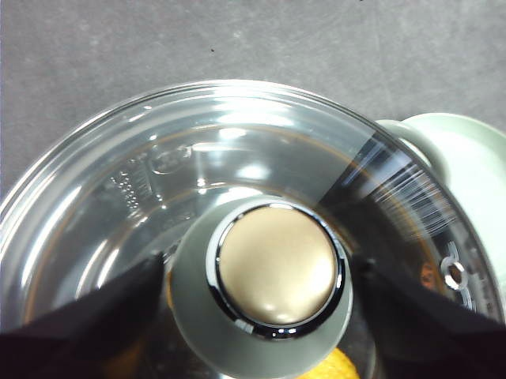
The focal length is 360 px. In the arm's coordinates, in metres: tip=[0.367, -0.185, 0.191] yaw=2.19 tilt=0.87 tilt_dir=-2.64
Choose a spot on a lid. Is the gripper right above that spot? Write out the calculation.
Lid: at (115, 197)
Spot straight below the gripper: (258, 262)
Offset right in the image: about -0.076 m
Offset up in the image: about 0.058 m
Image right, in the arm's axes = (cos(yaw), sin(yaw)) = (cos(2.19), sin(2.19)) = (-0.580, 0.814)
Image up, in the arm's axes = (-sin(yaw), cos(yaw)) = (-0.814, -0.580)
Move = offset right * image right + offset up * image up = -0.076 * (-0.580, 0.814) + 0.058 * (-0.814, -0.580) = (-0.003, -0.096) m
New position = tip + move = (0.367, -0.185) + (-0.003, -0.096) = (0.364, -0.281) m
Length of the move = sqrt((-0.003)^2 + (-0.096)^2) = 0.096 m
Lined up (within 0.02 m)? 0.096 >= 0.02, so no
